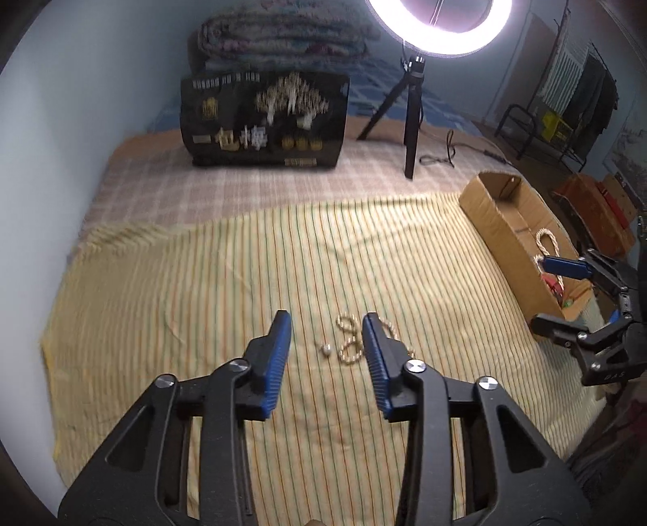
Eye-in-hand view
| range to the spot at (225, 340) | 8.0 inches |
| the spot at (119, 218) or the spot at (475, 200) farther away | the spot at (475, 200) |
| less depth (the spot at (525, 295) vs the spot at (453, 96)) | the spot at (525, 295) |
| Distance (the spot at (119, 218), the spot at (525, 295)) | 22.3 inches |
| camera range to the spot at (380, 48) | 44.6 inches |
